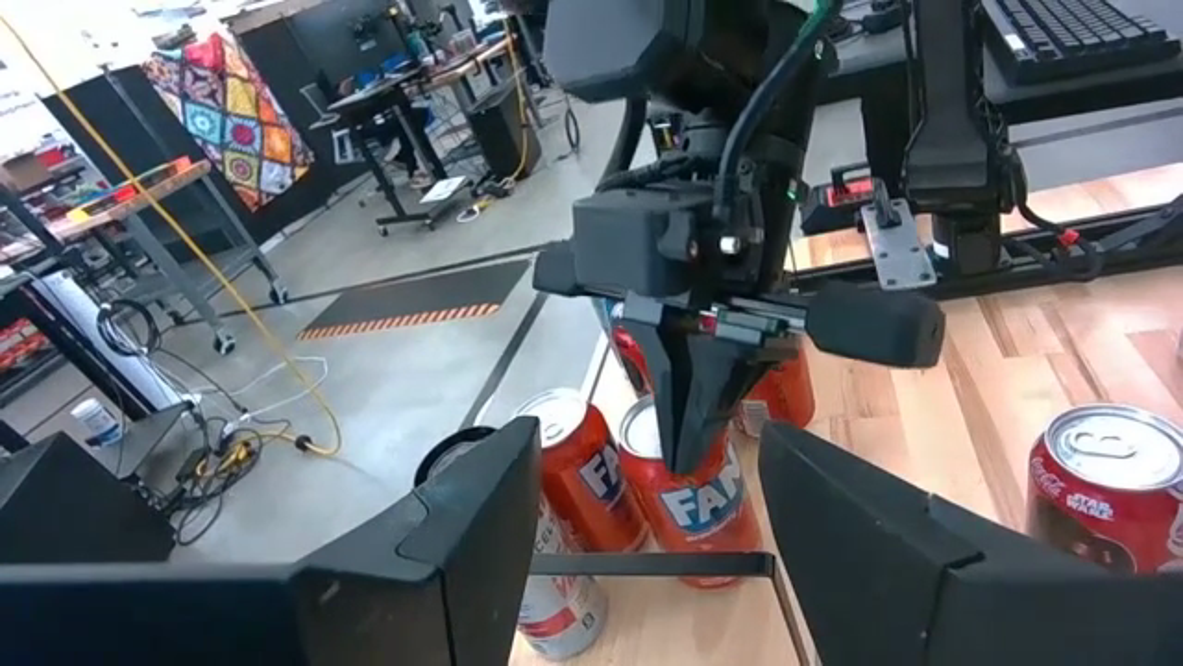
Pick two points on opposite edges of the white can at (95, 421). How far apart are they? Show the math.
Physical span ≈ 23.7 cm
Opposite edges: (77, 403), (115, 441)
Span in pixels = √((115 - 77)² + (441 - 403)²) = 54 px
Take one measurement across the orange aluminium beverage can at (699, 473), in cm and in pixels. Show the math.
Physical span ≈ 5.9 cm
Opposite edges: (638, 496), (735, 460)
Span in pixels = √((735 - 638)² + (496 - 460)²) = 103 px
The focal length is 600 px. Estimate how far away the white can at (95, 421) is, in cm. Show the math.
Distance from the camera = focal length × physical span / span in pixels = 600 × 23.7 / 54 = 263.3 cm
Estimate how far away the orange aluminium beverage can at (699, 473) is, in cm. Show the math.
Distance from the camera = focal length × physical span / span in pixels = 600 × 5.9 / 103 = 34.4 cm
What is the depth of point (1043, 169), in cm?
226.4
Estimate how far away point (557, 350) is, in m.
2.411
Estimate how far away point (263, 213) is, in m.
5.260
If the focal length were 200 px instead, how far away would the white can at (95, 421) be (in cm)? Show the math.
Distance from the camera = focal length × physical span / span in pixels = 200 × 23.7 / 54 = 87.8 cm
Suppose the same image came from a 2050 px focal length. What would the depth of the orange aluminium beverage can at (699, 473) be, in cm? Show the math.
Distance from the camera = focal length × physical span / span in pixels = 2050 × 5.9 / 103 = 117.4 cm
